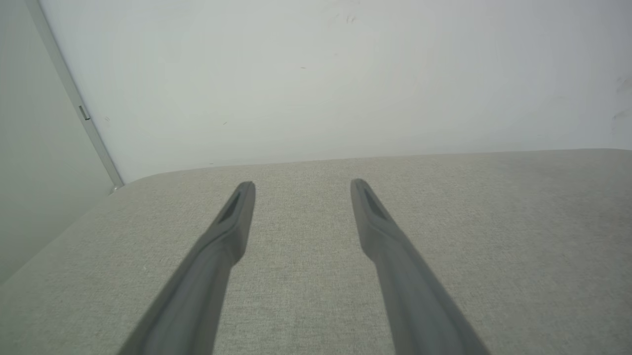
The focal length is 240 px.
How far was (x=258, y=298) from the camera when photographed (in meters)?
0.219

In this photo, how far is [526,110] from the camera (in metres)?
0.605

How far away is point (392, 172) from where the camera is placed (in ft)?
1.333

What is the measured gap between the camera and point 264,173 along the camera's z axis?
43.9 cm

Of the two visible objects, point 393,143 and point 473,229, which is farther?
point 393,143

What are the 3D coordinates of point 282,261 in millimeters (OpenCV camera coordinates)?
(-35, 95, 252)

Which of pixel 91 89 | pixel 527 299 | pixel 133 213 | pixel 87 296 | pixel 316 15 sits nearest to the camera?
pixel 527 299

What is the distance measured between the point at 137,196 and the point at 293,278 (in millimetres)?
339

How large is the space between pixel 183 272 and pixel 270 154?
2.005ft

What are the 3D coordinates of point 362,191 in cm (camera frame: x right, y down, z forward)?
(1.8, 0.8, 9.6)

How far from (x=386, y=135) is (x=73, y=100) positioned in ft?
2.574

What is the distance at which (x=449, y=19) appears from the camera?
51.3 centimetres

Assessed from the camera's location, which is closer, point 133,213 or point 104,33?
point 133,213

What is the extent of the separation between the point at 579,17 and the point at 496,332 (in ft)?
2.423

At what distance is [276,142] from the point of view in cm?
64.9

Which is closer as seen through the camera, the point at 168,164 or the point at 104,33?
the point at 104,33

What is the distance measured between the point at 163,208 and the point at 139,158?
0.424m

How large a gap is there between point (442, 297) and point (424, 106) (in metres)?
0.624

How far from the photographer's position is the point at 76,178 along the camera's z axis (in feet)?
1.854

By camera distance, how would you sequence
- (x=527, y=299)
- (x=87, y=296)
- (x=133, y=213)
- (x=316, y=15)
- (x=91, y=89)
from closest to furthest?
1. (x=527, y=299)
2. (x=87, y=296)
3. (x=133, y=213)
4. (x=316, y=15)
5. (x=91, y=89)

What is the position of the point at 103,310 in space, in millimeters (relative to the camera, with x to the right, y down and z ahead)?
(-200, 133, 216)

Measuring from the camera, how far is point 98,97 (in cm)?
58.7

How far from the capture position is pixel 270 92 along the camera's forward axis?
58.7cm
